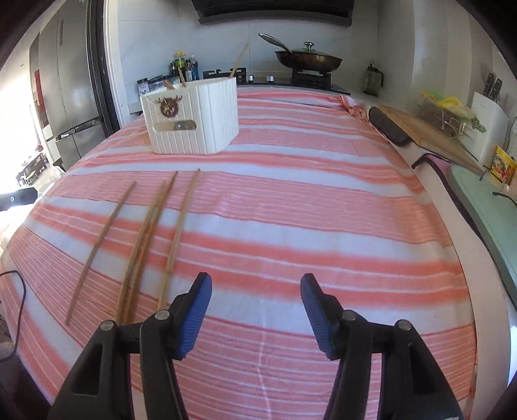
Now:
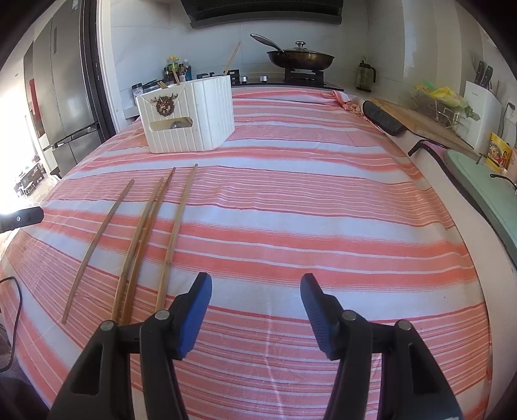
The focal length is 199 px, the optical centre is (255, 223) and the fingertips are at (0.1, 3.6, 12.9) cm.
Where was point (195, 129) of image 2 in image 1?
[198, 132]
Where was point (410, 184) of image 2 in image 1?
[411, 199]
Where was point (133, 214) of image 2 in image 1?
[135, 218]
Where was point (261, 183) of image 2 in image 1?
[263, 193]
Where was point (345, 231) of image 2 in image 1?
[343, 247]
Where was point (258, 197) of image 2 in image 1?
[259, 207]
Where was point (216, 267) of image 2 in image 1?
[215, 279]
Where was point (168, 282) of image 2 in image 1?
[169, 291]
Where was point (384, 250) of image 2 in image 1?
[380, 267]
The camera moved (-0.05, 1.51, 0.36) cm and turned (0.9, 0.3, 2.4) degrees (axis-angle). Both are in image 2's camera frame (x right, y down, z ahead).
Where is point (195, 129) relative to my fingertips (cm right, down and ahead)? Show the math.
In image 1: (198, 132)
Lens distortion: too large to triangulate
Depth by eye ≈ 28.7 cm
Right of the camera ≈ -9.8 cm
Down from the camera ≈ -15.3 cm
From the fingertips = (right, down, depth) - fingertips = (-9.8, -15.3, 28.7) - (0.1, 3.6, 12.9) = (-9.9, -18.9, 15.8) cm
Between the fingers? no
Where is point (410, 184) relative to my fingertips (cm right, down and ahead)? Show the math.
In image 1: (411, 199)
Lens distortion: too large to triangulate
Depth by eye ≈ 21.6 cm
Right of the camera ≈ 22.3 cm
Down from the camera ≈ -5.5 cm
From the fingertips = (right, down, depth) - fingertips = (22.3, -5.5, 21.6) - (0.1, 3.6, 12.9) = (22.2, -9.1, 8.7) cm
Between the fingers? no
